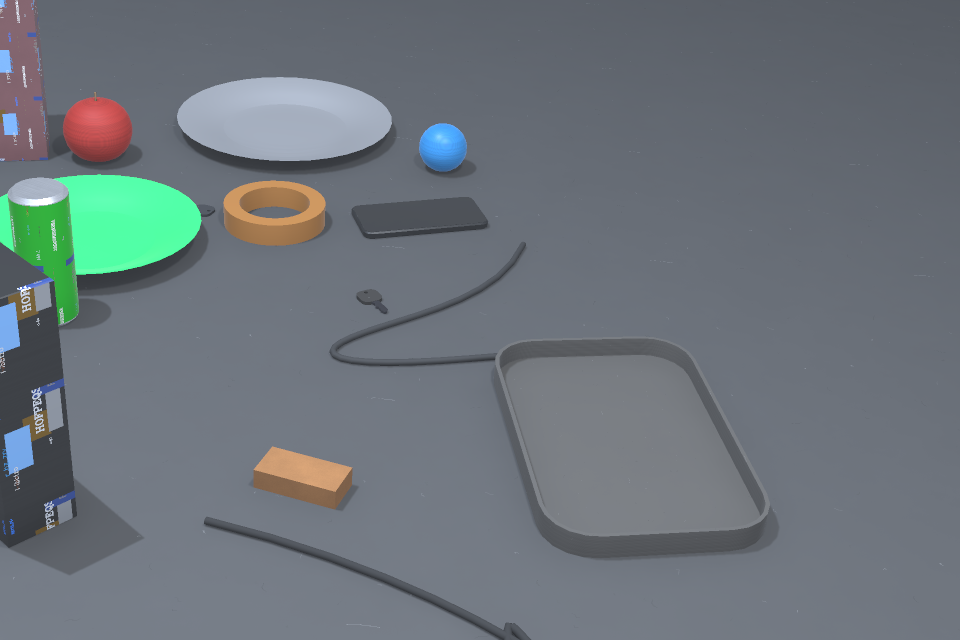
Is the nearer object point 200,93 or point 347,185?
point 347,185

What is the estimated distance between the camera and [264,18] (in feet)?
6.874

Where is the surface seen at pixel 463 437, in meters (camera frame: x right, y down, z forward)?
(-0.014, 0.101, 1.213)

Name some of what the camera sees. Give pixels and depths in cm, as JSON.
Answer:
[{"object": "plate", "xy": [284, 119], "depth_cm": 176.6}, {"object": "phone", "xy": [418, 217], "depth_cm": 154.9}]

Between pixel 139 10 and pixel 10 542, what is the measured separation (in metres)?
1.222

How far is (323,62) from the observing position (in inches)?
77.03

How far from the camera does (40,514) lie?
3.474 feet

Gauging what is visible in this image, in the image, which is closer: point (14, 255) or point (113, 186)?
point (14, 255)

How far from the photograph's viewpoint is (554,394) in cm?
127.5

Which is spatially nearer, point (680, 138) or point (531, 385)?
point (531, 385)

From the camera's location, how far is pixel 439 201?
1.587m

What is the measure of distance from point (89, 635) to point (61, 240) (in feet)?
1.414

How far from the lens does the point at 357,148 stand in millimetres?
1673

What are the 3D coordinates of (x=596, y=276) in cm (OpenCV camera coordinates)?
(12.3, -4.6, 147.9)

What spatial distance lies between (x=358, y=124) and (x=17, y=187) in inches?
22.54

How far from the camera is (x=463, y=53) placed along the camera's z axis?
2026 millimetres

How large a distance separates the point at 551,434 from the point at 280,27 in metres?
1.059

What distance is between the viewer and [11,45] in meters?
1.549
